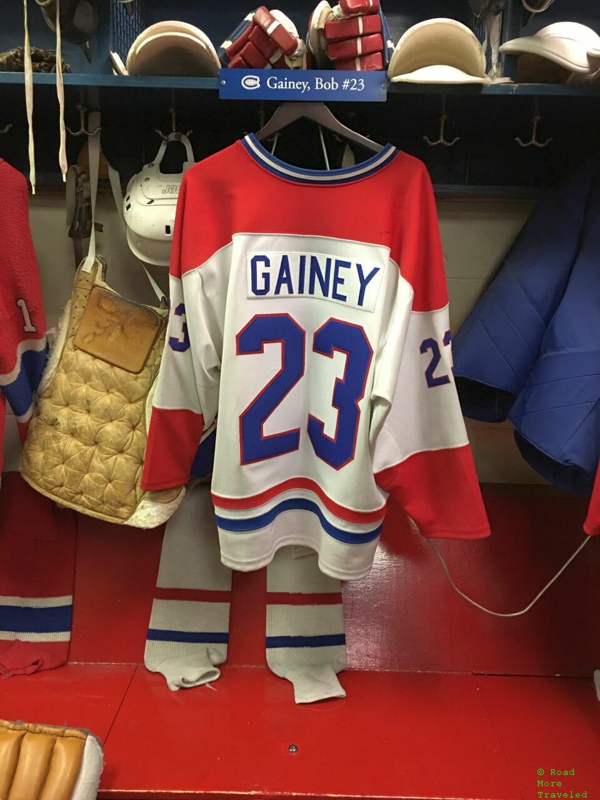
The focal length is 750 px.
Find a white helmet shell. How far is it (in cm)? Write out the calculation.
Pixel: (154, 205)
Endpoints: (142, 260), (171, 134)
Apparent span = √((171 - 142)² + (260 - 134)²) = 129 px
Physical span ≈ 23.7 cm
Distance from the camera = focal length · physical span / apparent span = 750 · 23.7 / 129 = 137.8 cm
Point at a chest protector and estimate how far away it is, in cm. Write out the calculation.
Pixel: (100, 407)
Endpoints: (97, 517), (102, 263)
Apparent span = √((102 - 97)² + (517 - 263)²) = 254 px
Physical span ≈ 48.0 cm
Distance from the camera = focal length · physical span / apparent span = 750 · 48.0 / 254 = 141.7 cm
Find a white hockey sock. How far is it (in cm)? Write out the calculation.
Pixel: (190, 599)
Endpoints: (184, 686), (197, 485)
Apparent span = √((197 - 184)² + (686 - 485)²) = 201 px
Physical span ≈ 41.6 cm
Distance from the camera = focal length · physical span / apparent span = 750 · 41.6 / 201 = 155.2 cm
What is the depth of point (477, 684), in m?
1.512
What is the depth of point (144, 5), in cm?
146.9
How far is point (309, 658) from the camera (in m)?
1.520
